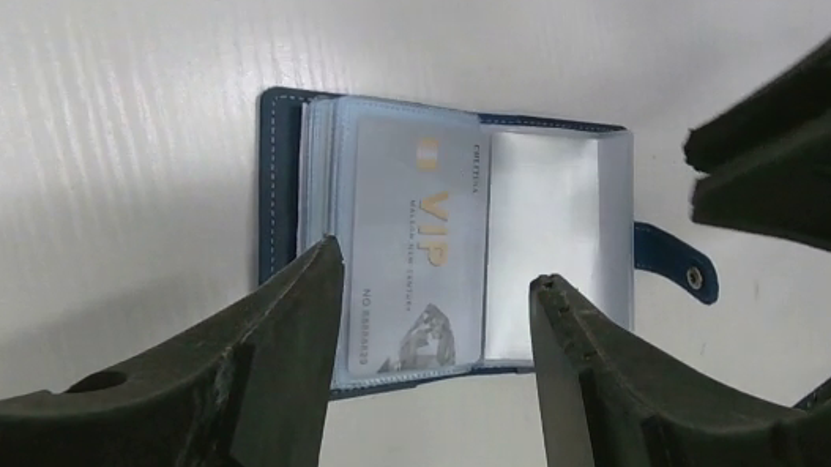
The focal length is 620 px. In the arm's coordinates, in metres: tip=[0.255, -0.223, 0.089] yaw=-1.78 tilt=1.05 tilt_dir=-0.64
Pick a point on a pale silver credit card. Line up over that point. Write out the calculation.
Pale silver credit card: pixel (417, 283)
Where the gripper would land: (319, 273)
Error right in the picture ≈ 0.029 m
Error up in the picture ≈ -0.003 m
Picture right, in the arm's axes = (cos(yaw), sin(yaw)) = (cos(-1.78), sin(-1.78)) = (-0.208, -0.978)
Picture up, in the arm's axes = (-sin(yaw), cos(yaw)) = (0.978, -0.208)
Move = error right × picture right + error up × picture up = 0.029 × (-0.208, -0.978) + (-0.003) × (0.978, -0.208) = (-0.009, -0.028) m
Goal = tip + move = (0.255, -0.223) + (-0.009, -0.028) = (0.246, -0.251) m
Distance to move = √((-0.009)² + (-0.028)²) = 0.029 m
Lined up before the move (within 0.02 m)? 0.029 ≥ 0.02, so no
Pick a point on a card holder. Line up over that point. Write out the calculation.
Card holder: pixel (557, 220)
Where the gripper would land: (319, 273)
Error right in the picture ≈ 0.106 m
Error up in the picture ≈ 0.019 m
Picture right, in the arm's axes = (cos(yaw), sin(yaw)) = (cos(-1.78), sin(-1.78)) = (-0.208, -0.978)
Picture up, in the arm's axes = (-sin(yaw), cos(yaw)) = (0.978, -0.208)
Move = error right × picture right + error up × picture up = 0.106 × (-0.208, -0.978) + 0.019 × (0.978, -0.208) = (-0.003, -0.108) m
Goal = tip + move = (0.255, -0.223) + (-0.003, -0.108) = (0.252, -0.331) m
Distance to move = √((-0.003)² + (-0.108)²) = 0.108 m
Lined up before the move (within 0.02 m)? 0.108 ≥ 0.02, so no
